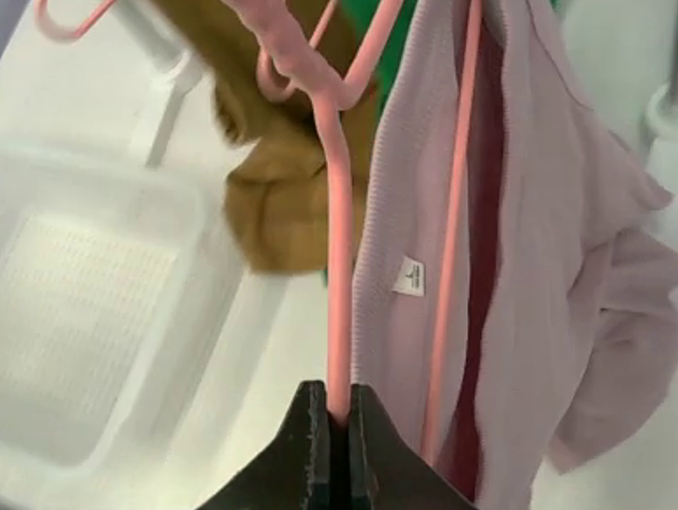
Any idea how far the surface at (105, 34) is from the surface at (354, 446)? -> 85.1 centimeters.
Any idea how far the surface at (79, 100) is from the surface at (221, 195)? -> 24.9 centimeters.
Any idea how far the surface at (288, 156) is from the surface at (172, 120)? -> 15.8 centimeters.
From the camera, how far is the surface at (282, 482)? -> 8.7 centimeters.
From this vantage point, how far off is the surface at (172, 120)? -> 75.4 centimeters.
